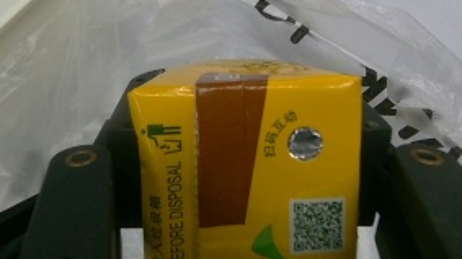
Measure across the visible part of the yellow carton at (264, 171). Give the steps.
Actual span ≈ 4.3 cm
Endpoints: (142, 171), (358, 171)
Span in the image = 358 − 142 = 216 px
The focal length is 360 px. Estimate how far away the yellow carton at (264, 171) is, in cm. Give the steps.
Distance from the camera = focal length × actual span / span in the image = 360 × 4.3 / 216 = 7.2 cm
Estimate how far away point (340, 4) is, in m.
0.18
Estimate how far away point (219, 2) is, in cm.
23.8
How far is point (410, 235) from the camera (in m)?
0.06
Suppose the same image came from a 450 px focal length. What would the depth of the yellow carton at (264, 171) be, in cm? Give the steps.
Distance from the camera = focal length × actual span / span in the image = 450 × 4.3 / 216 = 9.0 cm
